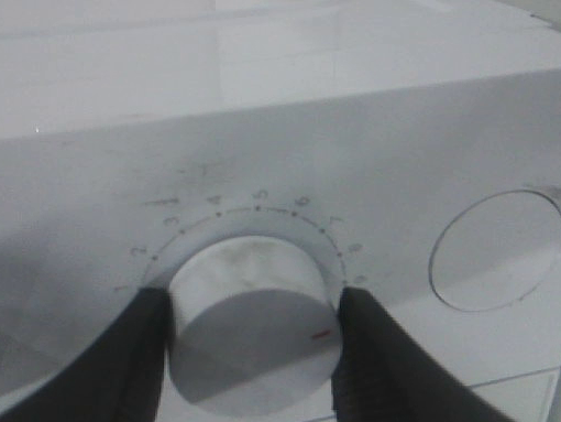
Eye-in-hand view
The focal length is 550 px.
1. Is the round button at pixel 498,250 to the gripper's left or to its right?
Right
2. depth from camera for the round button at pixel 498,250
13.3 centimetres
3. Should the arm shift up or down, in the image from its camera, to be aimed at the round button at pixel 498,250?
Up
